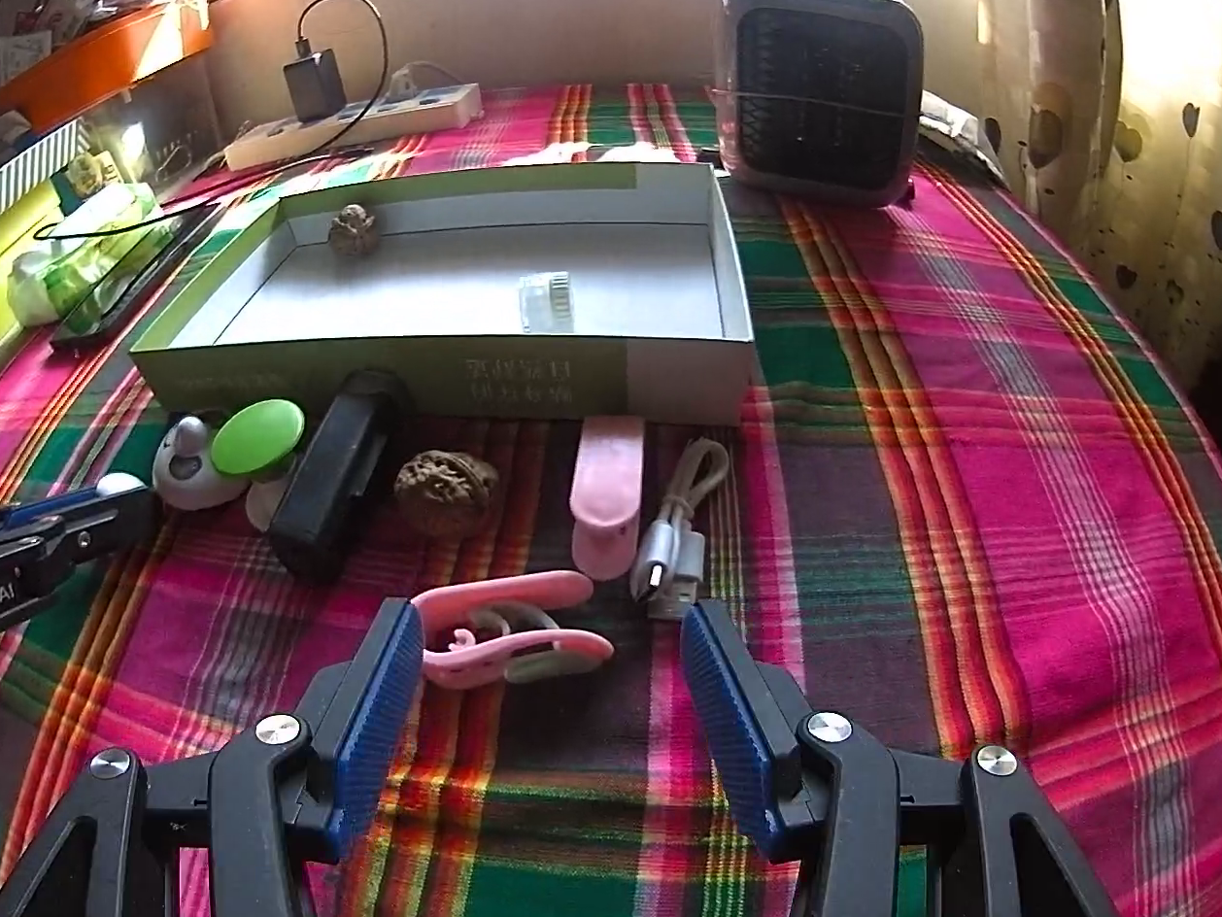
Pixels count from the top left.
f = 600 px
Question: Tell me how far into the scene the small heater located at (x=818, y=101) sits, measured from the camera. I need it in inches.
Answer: approx. 9.8 in

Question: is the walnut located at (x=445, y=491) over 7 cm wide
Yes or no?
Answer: no

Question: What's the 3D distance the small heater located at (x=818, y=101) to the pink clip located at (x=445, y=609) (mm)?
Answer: approx. 299 mm

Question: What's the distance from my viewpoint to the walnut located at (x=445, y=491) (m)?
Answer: approx. 0.158 m

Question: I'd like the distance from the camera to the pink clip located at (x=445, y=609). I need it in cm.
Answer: approx. 14.0 cm

